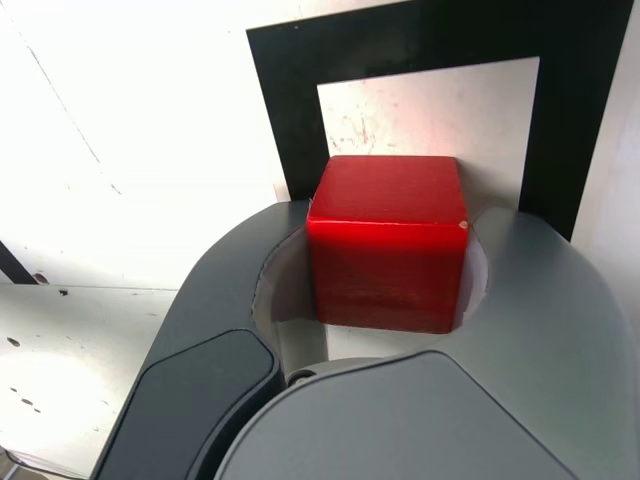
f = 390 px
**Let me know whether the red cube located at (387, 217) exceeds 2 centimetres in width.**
Yes

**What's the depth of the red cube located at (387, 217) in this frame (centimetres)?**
9.8

